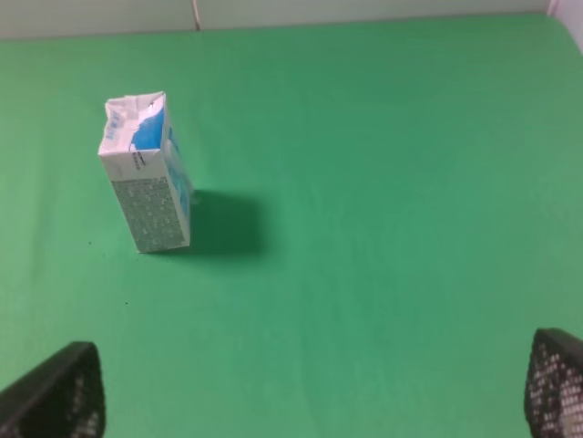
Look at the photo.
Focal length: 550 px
Is the upright carton at (148, 178) out past 80 centimetres from the camera?
no
camera to the surface at (47, 130) distance pls
Give it in centimeters.
54.2 centimetres
What's the distance to the surface at (393, 91) from the camera position? Give it in centimeters.
56.8 centimetres
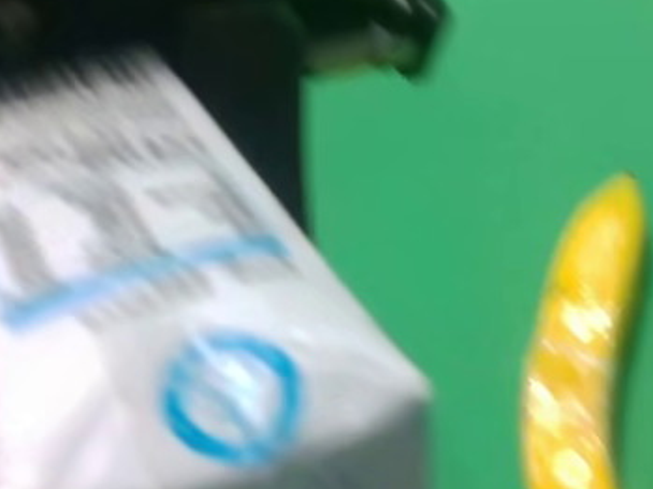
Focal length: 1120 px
Is the surface at (498, 45) out past 80 centimetres from the camera?
no
camera to the surface at (565, 480) distance pls
Give it in centimeters.
37.9 centimetres
What's the distance to the surface at (521, 38) from the camera position? Give it in centimeters.
48.8 centimetres
